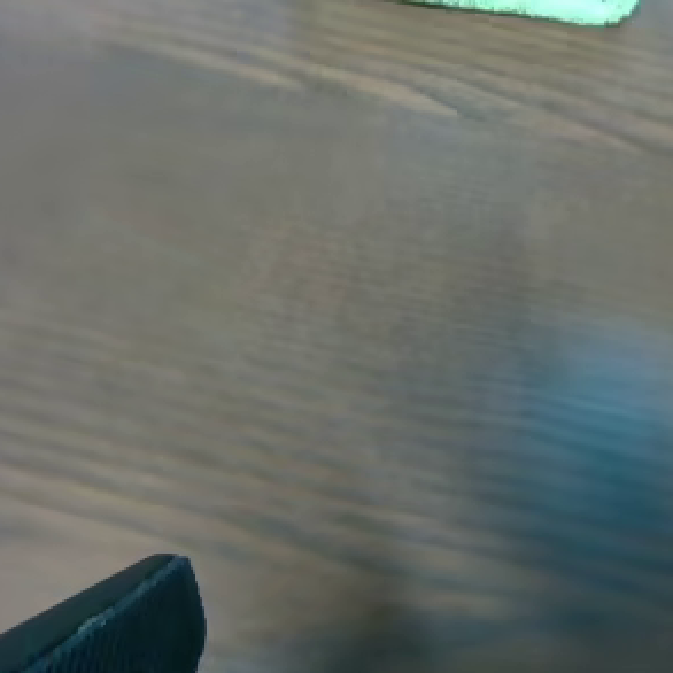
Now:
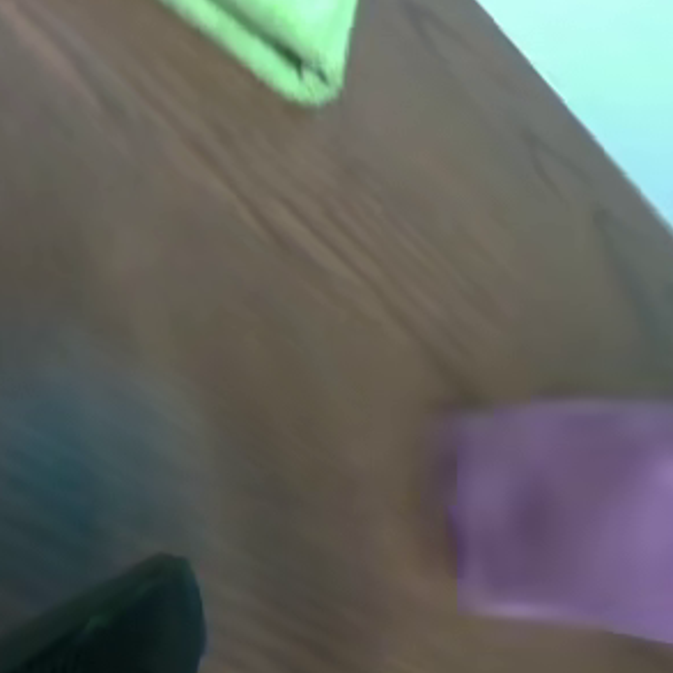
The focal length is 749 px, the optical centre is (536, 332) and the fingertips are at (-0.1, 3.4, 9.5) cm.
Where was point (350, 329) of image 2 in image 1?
out of view
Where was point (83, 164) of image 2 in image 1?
[473, 167]
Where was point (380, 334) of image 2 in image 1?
out of view
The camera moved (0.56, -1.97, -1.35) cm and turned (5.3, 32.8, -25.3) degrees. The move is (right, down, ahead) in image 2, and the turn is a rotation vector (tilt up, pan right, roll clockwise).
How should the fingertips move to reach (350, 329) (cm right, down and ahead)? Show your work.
Same point in image 1: out of view, so can't triangulate
Estimated depth: about 31.7 cm
Right of the camera = (x - centre x) * depth / focal length = (350 - 536) * 31.7 / 749 = -7.9 cm
Down from the camera = (y - centre y) * depth / focal length = (329 - 332) * 31.7 / 749 = -0.1 cm
From the fingertips = (right, down, depth) - fingertips = (-7.9, -0.1, 31.7) - (-0.1, 3.4, 9.5) = (-7.8, -3.5, 22.2) cm
Between the fingers? no
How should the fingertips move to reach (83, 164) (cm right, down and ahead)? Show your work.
Same point in image 1: (473, 167)
Lens distortion: small
Without the rotation = (473, 167) rotated by (-5.3, -32.8, 25.3) degrees = (71, 91)
Disparity in y = 91 - 164 = -73 px
Pixels from centre = 91 - 332 = -241 px
Depth = (focal length * move down - pixels from centre * move ahead) / disparity = (749 * (-1.97) - (-241) * (-1.35)) / (-73) = (-1475.53 - 325.35) / (-73) = -1800.88 / (-73) = 24.7 cm
Right of the camera: about -15.1 cm
Down from the camera: about -5.6 cm
From the fingertips = (right, down, depth) - fingertips = (-15.1, -5.6, 24.7) - (-0.1, 3.4, 9.5) = (-15.0, -9.0, 15.2) cm
Between the fingers? no
